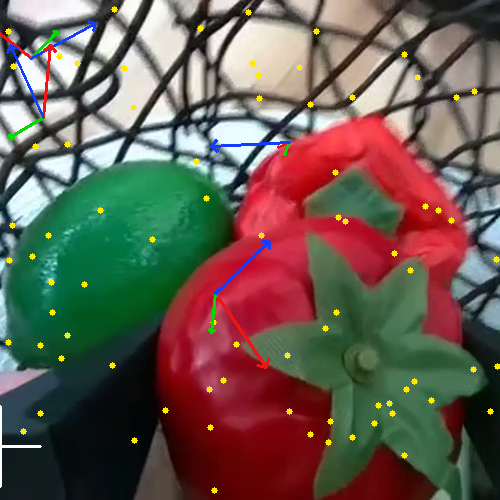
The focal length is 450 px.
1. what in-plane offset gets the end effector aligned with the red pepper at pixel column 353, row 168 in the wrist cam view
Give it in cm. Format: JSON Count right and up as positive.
{"right_cm": 1.8, "up_cm": 3.2}
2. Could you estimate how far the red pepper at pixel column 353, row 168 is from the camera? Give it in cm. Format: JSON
{"answer_cm": 14.4}
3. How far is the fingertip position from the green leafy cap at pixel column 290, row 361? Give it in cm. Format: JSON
{"answer_cm": 3.7}
